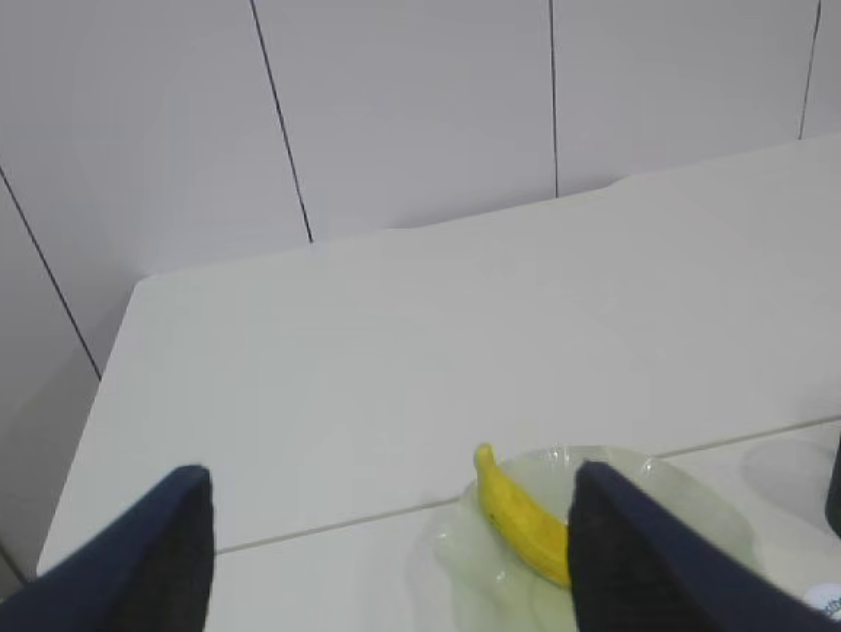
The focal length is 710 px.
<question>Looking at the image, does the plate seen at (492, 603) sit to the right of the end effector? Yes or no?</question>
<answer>Yes.</answer>
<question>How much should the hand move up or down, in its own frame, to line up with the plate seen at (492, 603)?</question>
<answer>Down: 12.0 in.</answer>
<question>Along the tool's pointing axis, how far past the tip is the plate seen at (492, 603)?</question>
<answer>Approx. 12.5 in.</answer>
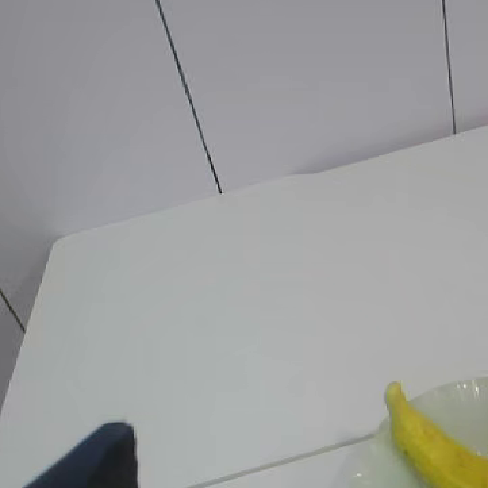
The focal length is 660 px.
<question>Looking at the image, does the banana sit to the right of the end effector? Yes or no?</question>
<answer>Yes.</answer>
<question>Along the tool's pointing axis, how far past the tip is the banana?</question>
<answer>Approx. 13.3 in.</answer>
